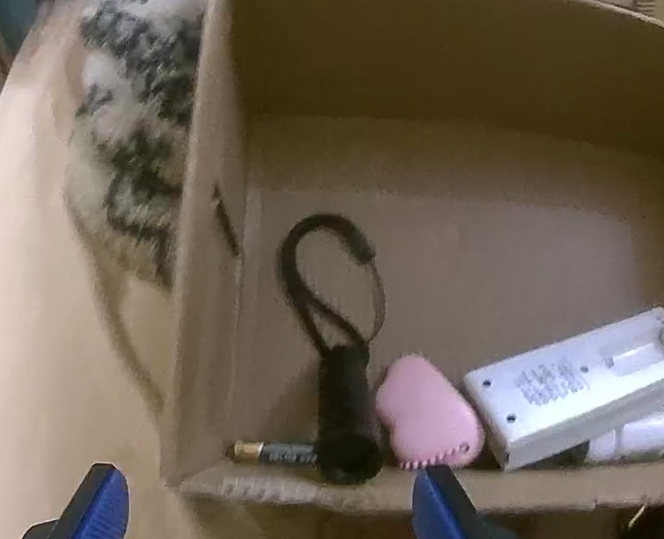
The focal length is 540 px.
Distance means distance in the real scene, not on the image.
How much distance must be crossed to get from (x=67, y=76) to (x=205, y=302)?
312 mm

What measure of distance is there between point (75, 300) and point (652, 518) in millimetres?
305

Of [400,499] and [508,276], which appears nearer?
[400,499]

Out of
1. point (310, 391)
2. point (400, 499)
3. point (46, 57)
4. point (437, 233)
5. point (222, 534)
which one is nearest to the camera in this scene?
point (400, 499)

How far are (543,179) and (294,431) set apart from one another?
0.601 ft

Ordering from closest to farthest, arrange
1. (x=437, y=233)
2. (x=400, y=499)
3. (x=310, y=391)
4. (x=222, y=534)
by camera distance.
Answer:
(x=400, y=499), (x=222, y=534), (x=310, y=391), (x=437, y=233)

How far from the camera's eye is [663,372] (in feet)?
0.674

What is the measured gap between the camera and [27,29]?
0.433 meters

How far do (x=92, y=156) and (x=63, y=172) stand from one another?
0.201 ft

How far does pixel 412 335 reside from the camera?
243mm

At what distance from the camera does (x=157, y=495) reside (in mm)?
200

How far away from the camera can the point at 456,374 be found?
237 mm

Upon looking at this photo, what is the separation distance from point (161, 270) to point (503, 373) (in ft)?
0.546

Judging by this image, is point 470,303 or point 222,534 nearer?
point 222,534

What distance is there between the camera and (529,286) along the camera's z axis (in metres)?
0.254

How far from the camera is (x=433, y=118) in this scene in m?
0.277

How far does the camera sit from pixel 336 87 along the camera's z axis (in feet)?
0.834

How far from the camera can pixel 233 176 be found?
0.723 feet

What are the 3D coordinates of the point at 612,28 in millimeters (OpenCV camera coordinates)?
(123, -106, 196)

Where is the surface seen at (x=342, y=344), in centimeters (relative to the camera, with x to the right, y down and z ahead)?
(0.5, 3.2, 23.4)

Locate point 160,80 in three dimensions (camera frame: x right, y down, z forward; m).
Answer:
(-0.084, -0.098, 0.254)

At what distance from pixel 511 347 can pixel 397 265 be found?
2.61 inches
